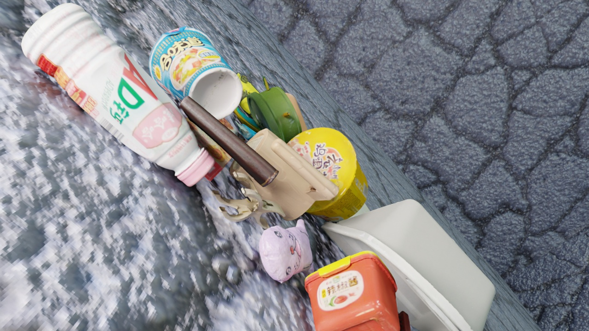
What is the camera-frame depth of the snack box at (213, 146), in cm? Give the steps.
Edge pixels: (189, 119), (209, 181)
Actual span across the view ~ 8.6 cm
Span in the image = sqrt((209 - 189)**2 + (181 - 119)**2) = 65 px
Focal length ~ 420 px
Depth = focal length * actual span / span in the image = 420 * 8.6 / 65 = 55.6 cm
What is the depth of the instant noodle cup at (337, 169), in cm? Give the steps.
Edge pixels: (317, 127), (344, 219)
Actual span across the view ~ 15.4 cm
Span in the image = sqrt((344 - 317)**2 + (219 - 127)**2) = 96 px
Depth = focal length * actual span / span in the image = 420 * 15.4 / 96 = 67.4 cm
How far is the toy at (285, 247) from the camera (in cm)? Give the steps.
Edge pixels: (274, 225), (288, 280)
Actual span across the view ~ 6.4 cm
Span in the image = sqrt((288 - 274)**2 + (280 - 225)**2) = 57 px
Depth = focal length * actual span / span in the image = 420 * 6.4 / 57 = 47.2 cm
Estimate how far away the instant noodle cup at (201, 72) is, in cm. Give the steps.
Edge pixels: (158, 39), (239, 105)
Actual span across the view ~ 13.4 cm
Span in the image = sqrt((239 - 158)**2 + (105 - 39)**2) = 104 px
Depth = focal length * actual span / span in the image = 420 * 13.4 / 104 = 54.1 cm
